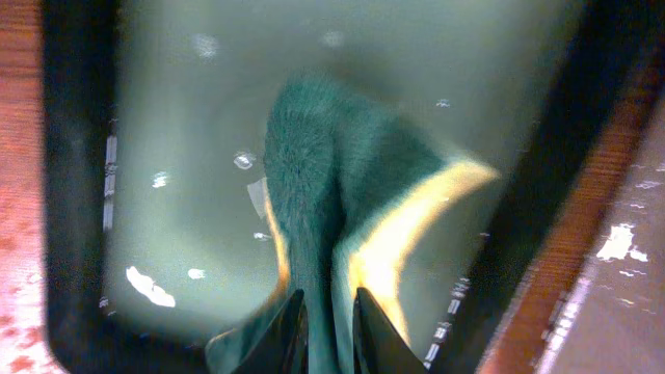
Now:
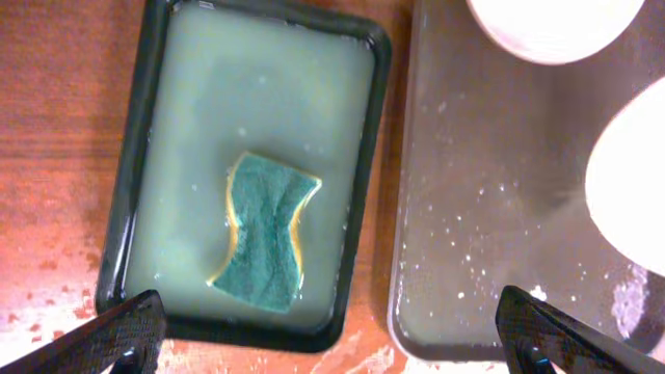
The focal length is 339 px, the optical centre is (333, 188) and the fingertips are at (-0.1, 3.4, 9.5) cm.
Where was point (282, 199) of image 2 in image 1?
[358, 189]
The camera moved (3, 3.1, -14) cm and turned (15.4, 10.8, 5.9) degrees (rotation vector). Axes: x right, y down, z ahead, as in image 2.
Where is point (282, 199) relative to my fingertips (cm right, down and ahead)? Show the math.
Same point in image 1: (358, 189)
Lens distortion: small
With the camera's turn undone = (358, 189) rotated by (-15.4, -10.8, -5.9) degrees = (298, 283)
Parallax in y = 283 - 199 = 84 px
Pixels from centre = 283 - 188 = 95 px
Depth = (focal length * move down - pixels from centre * move ahead) / parallax = (339 * 3.1 - 95 * (-14)) / 84 = (1050.9 - (-1330)) / 84 = 2380.9 / 84 = 28.3 cm
Right of the camera = (x - centre x) * depth / focal length = (282 - 333) * 28.3 / 339 = -4.3 cm
Down from the camera = (y - centre y) * depth / focal length = (199 - 188) * 28.3 / 339 = 0.9 cm
Offset = (right, down, depth) - fingertips = (-4.3, 0.9, 28.3) - (-0.1, 3.4, 9.5) = (-4.2, -2.5, 18.8) cm
Between the fingers? no
